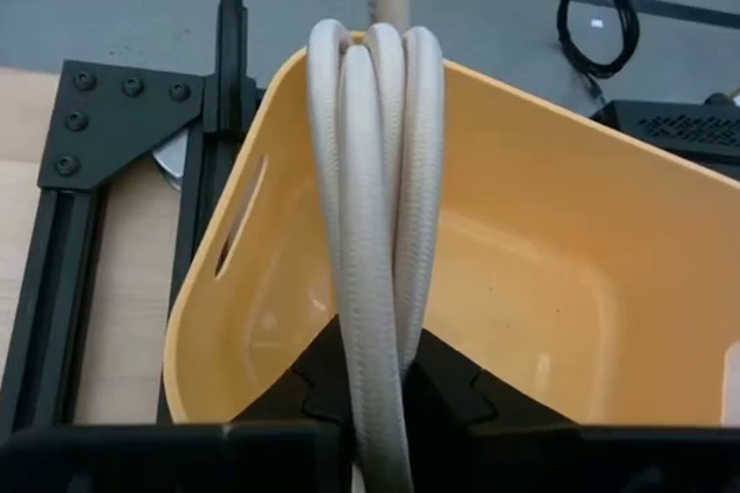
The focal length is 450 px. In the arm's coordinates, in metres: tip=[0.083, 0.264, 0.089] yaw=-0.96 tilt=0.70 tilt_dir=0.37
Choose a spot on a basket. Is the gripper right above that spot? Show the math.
Basket: at (595, 289)
Spot straight below the gripper: (368, 328)
Gap right in the picture ≈ 0.146 m
Gap up in the picture ≈ 0.036 m
Picture right, in the arm's axes = (cos(yaw), sin(yaw)) = (cos(-0.96), sin(-0.96)) = (0.574, -0.819)
Picture up, in the arm's axes = (-sin(yaw), cos(yaw)) = (0.819, 0.574)
Move = gap right × picture right + gap up × picture up = 0.146 × (0.574, -0.819) + 0.036 × (0.819, 0.574) = (0.113, -0.099) m
New position = tip + move = (0.083, 0.264) + (0.113, -0.099) = (0.196, 0.165) m
Distance to move = √(0.113² + (-0.099)²) = 0.150 m
Lined up (within 0.02 m)? 0.150 ≥ 0.02, so no
